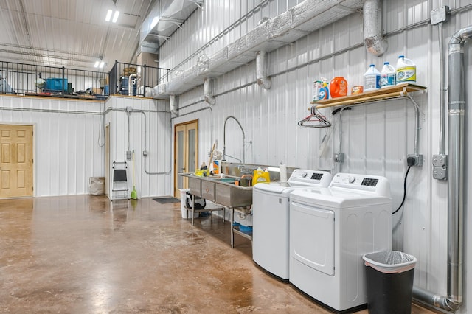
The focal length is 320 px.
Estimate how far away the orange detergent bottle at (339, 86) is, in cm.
335.2
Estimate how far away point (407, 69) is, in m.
2.727
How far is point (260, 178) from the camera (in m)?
4.207
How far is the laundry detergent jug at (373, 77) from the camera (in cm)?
295.3
